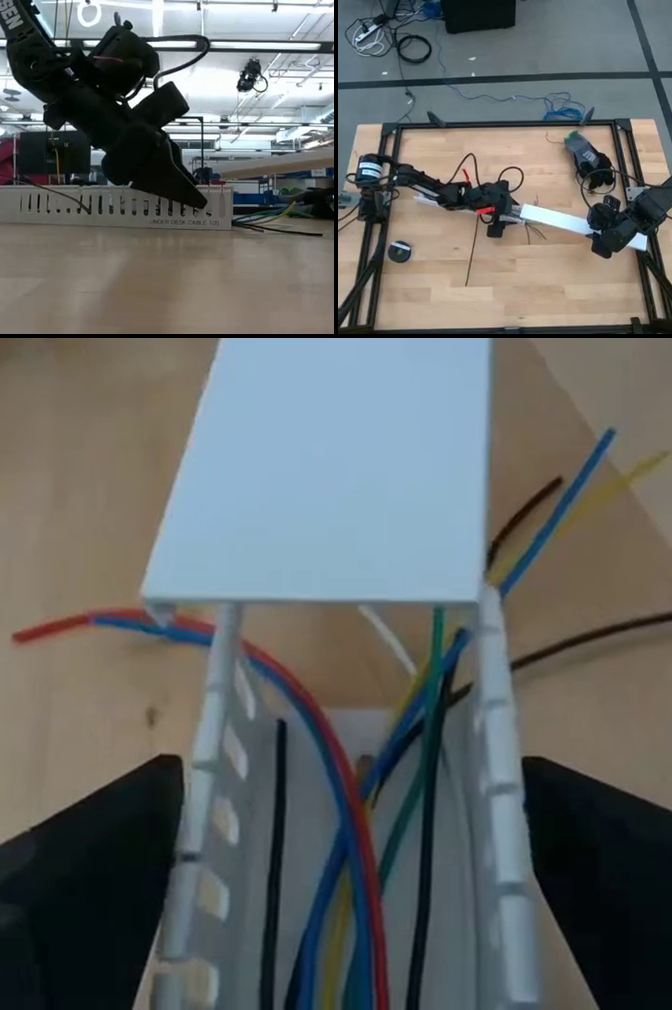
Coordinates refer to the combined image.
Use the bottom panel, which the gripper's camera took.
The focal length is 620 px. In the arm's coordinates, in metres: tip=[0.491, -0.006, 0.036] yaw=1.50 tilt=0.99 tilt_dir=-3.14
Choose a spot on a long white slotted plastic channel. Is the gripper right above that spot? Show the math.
Long white slotted plastic channel: pixel (345, 728)
Spot straight below the gripper: (364, 832)
Error right in the picture ≈ -0.003 m
Error up in the picture ≈ 0.028 m
Picture right, in the arm's axes = (cos(yaw), sin(yaw)) = (cos(1.50), sin(1.50)) = (0.071, 0.997)
Picture up, in the arm's axes = (-sin(yaw), cos(yaw)) = (-0.997, 0.071)
Move = error right × picture right + error up × picture up = -0.003 × (0.071, 0.997) + 0.028 × (-0.997, 0.071) = (-0.028, -0.001) m
Goal = tip + move = (0.491, -0.006) + (-0.028, -0.001) = (0.463, -0.007) m
Length of the move = √((-0.028)² + (-0.001)²) = 0.028 m
Lined up (within 0.02 m)? 0.028 ≥ 0.02, so no
